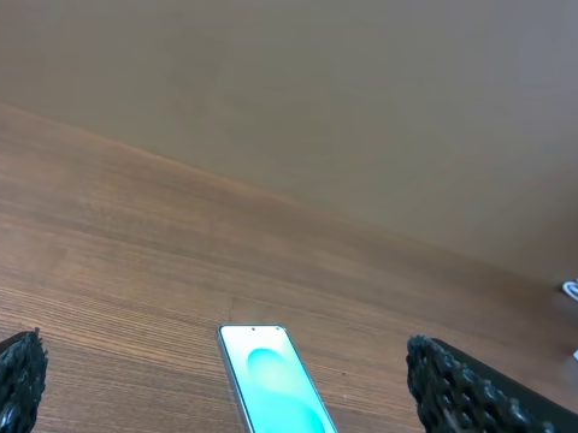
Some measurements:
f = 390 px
1. what correction lines the end effector up with the phone at (x=279, y=402)? horizontal and vertical
In cm, please.
The offset is 4 cm to the right and 18 cm down.
2. What's the approach distance from the fingertips to the phone at (x=279, y=402) in cm?
13 cm from the fingertips.
